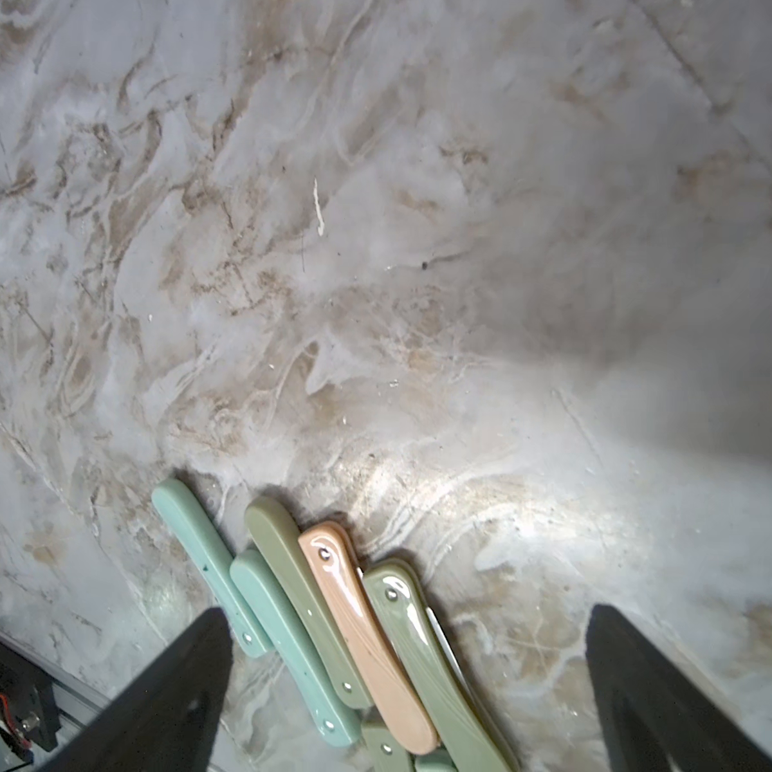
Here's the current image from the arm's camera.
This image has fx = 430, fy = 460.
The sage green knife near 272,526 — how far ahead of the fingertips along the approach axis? 3.3 inches
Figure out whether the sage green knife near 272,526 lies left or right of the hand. left
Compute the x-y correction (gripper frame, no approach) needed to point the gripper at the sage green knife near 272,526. left: 2.5 inches / down: 2.0 inches
